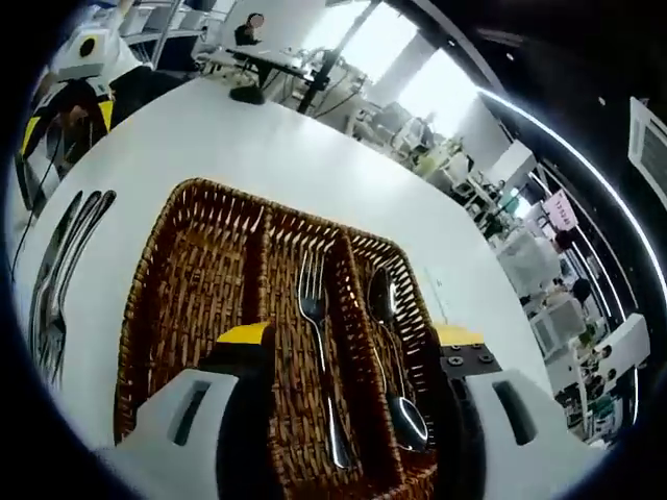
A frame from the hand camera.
From the viewpoint of this photo, the basket at 188,281 is 0.5 feet away.
The real-world distance between the fork at 314,305 and the basket at 188,281 is approximately 0.4 feet.
In this image, the depth of the fork at 314,305 is roughly 0.6 feet.
The estimated depth of the spot at 397,127 from the camera is 9.5 feet.
